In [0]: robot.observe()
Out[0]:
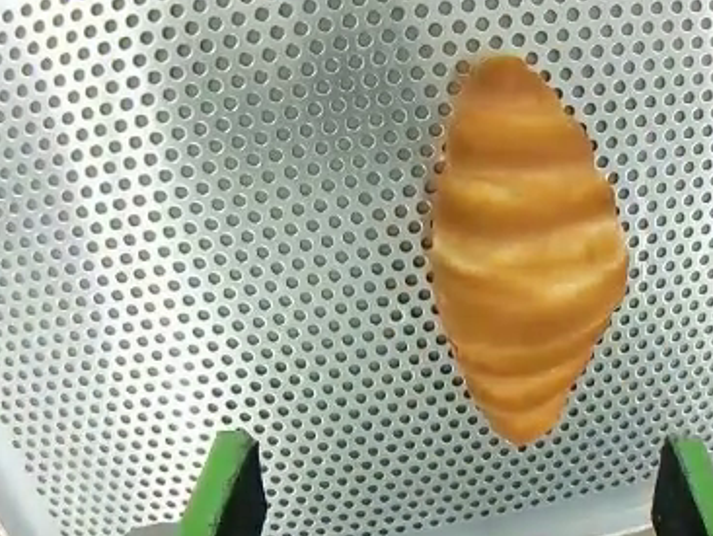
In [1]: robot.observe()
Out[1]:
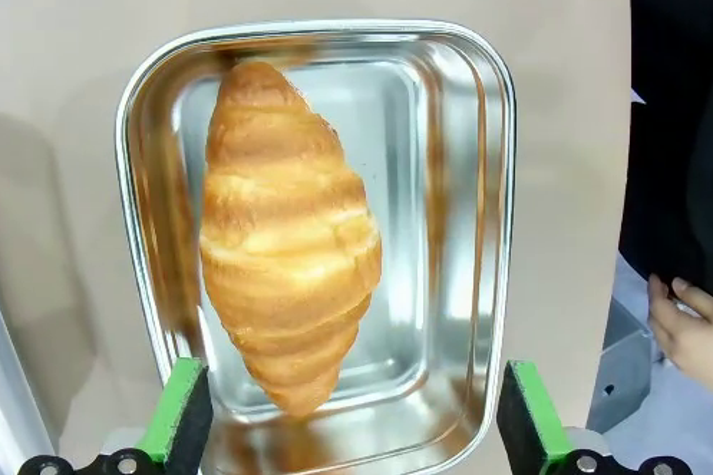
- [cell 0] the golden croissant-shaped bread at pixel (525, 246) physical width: 2.6 in
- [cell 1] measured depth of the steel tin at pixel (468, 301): 8.1 in
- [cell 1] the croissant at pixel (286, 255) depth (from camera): 6.7 in
